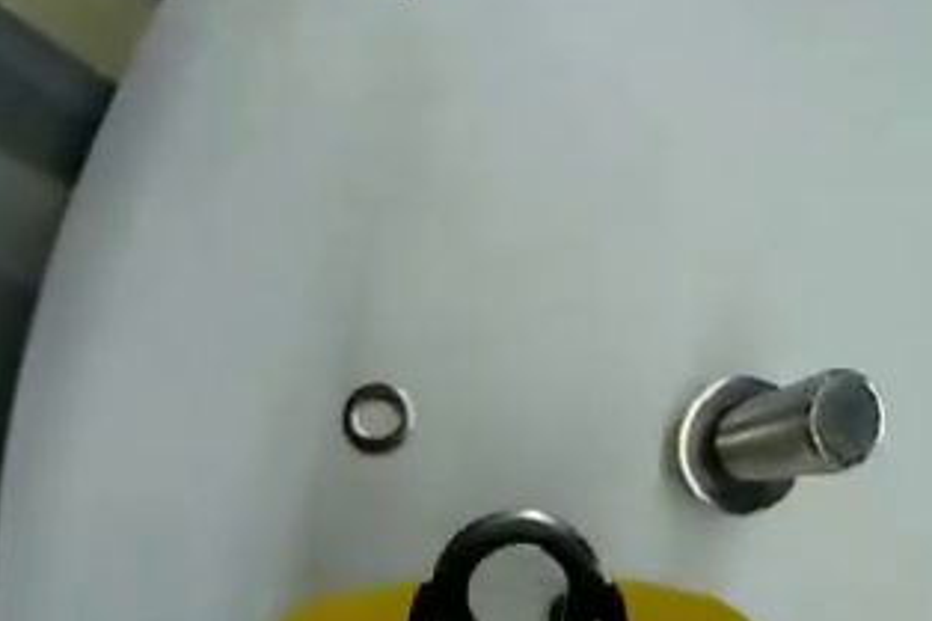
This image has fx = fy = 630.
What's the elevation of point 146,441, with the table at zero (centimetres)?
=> 0.0 cm
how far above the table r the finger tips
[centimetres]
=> 3.0 cm
